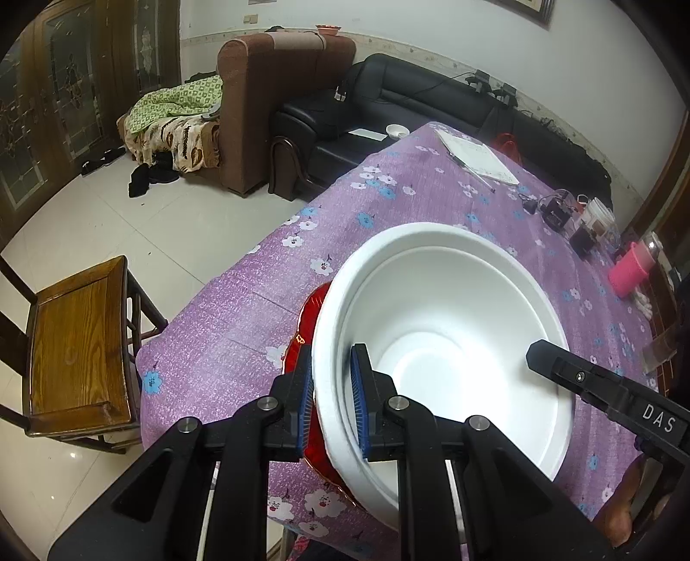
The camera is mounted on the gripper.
<question>Seen from the camera, which is farther off, pixel [423, 111] or pixel [438, 286]?</question>
<answer>pixel [423, 111]</answer>
<question>Seen from the camera, which is farther off, pixel [358, 101] or pixel [347, 339]?</question>
<answer>pixel [358, 101]</answer>
<question>Seen from the camera, which is farther off, pixel [204, 320] or pixel [206, 232]?</question>
<answer>pixel [206, 232]</answer>
